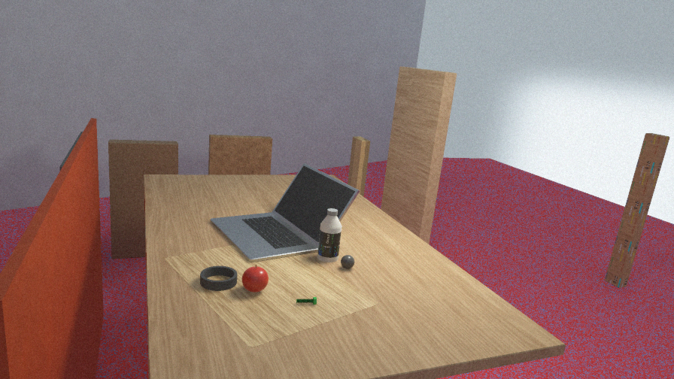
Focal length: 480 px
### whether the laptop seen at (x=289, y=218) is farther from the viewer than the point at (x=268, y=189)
No.

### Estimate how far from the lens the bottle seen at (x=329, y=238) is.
Approximately 1.38 m.

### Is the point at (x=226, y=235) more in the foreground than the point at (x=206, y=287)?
No.

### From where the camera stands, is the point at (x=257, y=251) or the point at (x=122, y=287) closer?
The point at (x=257, y=251).

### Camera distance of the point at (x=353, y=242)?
Approximately 1.57 m.

